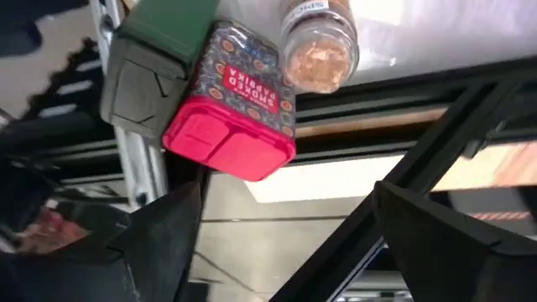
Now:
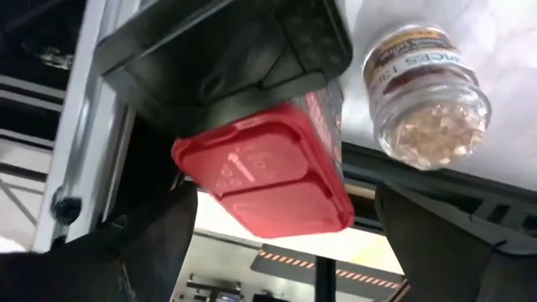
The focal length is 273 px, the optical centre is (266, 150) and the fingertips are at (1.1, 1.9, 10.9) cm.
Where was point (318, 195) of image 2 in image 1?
[248, 139]
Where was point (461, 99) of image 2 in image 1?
[324, 35]
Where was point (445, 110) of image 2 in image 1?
[316, 46]
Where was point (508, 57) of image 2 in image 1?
out of view
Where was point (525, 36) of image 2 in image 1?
out of view
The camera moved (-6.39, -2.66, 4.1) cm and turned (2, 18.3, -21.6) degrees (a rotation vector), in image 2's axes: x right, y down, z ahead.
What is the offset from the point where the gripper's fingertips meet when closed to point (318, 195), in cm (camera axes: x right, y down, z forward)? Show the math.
Match in image 1: (248, 139)
Lens distortion: small
With the camera's turn undone = (248, 139) rotated by (-2, -18.3, 21.6) degrees = (162, 125)
Parallax in x = 162 - 318 = -156 px
Pixels from centre = 162 - 266 = -104 px
Depth = (focal length * move right - pixels from centre * move ahead) / parallax = (273 * (-6.39) - (-104) * 4.1) / (-156) = (-1744.47 - (-426.4)) / (-156) = -1318.07 / (-156) = 8.4 cm
Right of the camera = (x - centre x) * depth / focal length = (318 - 266) * 8.4 / 273 = 1.6 cm
Down from the camera = (y - centre y) * depth / focal length = (195 - 150) * 8.4 / 273 = 1.4 cm
Offset = (right, down, depth) - fingertips = (1.6, 1.4, 8.4) - (1.1, 1.9, 10.9) = (0.5, -0.5, -2.5) cm
Would closing now pinch that exact spot? maybe
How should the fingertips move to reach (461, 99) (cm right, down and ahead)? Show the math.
Match in image 1: (324, 35)
Lens distortion: small
With the camera's turn undone = (324, 35) rotated by (-2, -18.3, 21.6) degrees = (272, 62)
Parallax in x = 272 - 461 = -189 px
Pixels from centre = 272 - 266 = 6 px
Depth = (focal length * move right - pixels from centre * move ahead) / parallax = (273 * (-6.39) - 6 * 4.1) / (-189) = (-1744.47 - 24.6) / (-189) = -1769.07 / (-189) = 9.4 cm
Right of the camera ~ 6.9 cm
Down from the camera ~ -1.8 cm
Offset = (right, down, depth) - fingertips = (6.9, -1.8, 9.4) - (1.1, 1.9, 10.9) = (5.8, -3.7, -1.5) cm
Would closing now pinch that exact spot? no
